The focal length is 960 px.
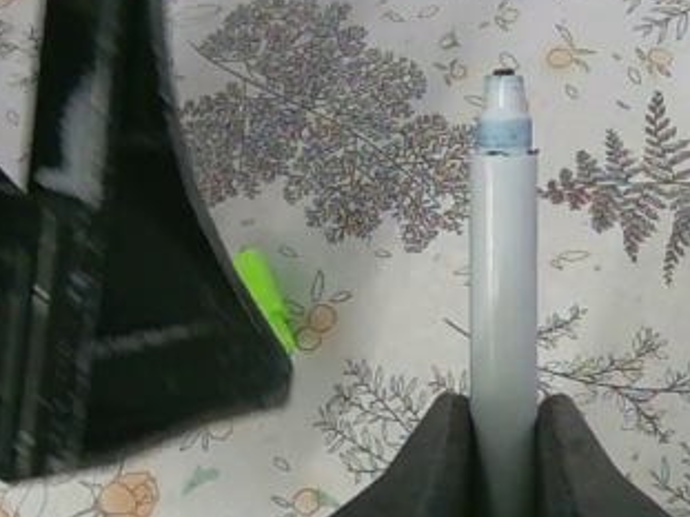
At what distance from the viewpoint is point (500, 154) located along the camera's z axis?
12.3 centimetres

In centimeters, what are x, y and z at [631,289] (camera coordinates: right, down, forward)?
(8.8, 0.9, 28.4)

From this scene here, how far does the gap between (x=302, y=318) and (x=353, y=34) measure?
0.360 feet

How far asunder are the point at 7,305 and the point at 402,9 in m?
0.215

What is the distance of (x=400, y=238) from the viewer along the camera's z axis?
31.5 cm

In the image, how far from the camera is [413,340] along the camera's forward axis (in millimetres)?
299

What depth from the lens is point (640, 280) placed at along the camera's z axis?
284 mm

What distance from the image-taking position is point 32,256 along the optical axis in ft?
0.575

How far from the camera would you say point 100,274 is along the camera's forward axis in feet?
0.585

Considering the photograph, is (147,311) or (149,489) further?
(149,489)

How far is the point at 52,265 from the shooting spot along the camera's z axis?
17.3cm

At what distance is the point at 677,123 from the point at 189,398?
180 mm

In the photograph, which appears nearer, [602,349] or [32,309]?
[32,309]

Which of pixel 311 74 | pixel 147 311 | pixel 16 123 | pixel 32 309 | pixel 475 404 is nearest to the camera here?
pixel 475 404

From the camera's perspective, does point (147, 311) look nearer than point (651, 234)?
Yes

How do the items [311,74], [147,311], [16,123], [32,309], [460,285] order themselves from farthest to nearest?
1. [16,123]
2. [311,74]
3. [460,285]
4. [147,311]
5. [32,309]

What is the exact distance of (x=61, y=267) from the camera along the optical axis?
0.174 metres

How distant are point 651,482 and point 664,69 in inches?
5.46

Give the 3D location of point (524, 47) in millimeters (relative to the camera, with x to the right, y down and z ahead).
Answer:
(63, -73, 331)

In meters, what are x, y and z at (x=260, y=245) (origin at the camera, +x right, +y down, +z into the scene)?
(-0.026, -0.004, 0.330)

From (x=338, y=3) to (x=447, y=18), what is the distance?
43 millimetres

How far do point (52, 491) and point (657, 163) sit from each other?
0.218m

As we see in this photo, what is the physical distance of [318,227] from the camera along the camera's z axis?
32.7 cm
